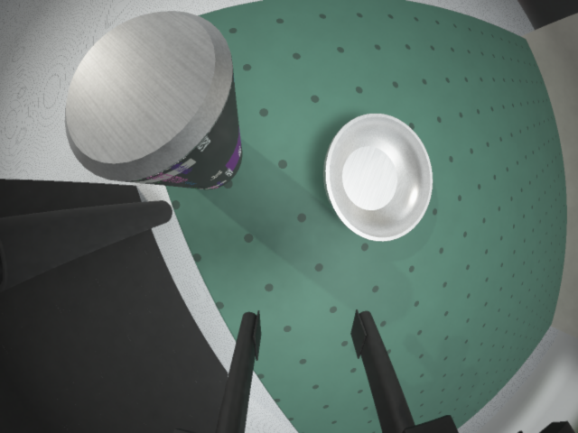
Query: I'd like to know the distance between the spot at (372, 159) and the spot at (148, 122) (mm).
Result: 185 millimetres
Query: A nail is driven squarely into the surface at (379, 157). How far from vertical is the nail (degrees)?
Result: 0 deg
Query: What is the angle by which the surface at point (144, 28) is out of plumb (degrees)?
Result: 90 deg
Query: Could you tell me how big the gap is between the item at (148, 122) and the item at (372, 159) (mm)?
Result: 59 millimetres
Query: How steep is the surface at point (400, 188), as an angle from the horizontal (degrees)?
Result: 24 deg
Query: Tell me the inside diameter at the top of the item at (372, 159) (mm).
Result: 96 millimetres
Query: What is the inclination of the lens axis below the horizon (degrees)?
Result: 79 deg
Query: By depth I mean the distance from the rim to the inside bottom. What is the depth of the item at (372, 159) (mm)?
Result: 24 millimetres
